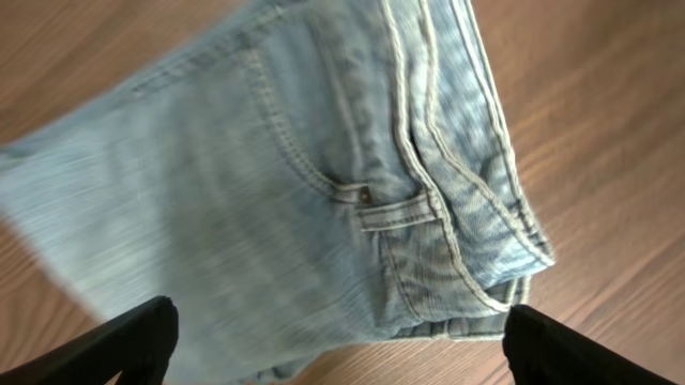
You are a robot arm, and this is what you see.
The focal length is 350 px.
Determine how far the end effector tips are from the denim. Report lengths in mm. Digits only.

167

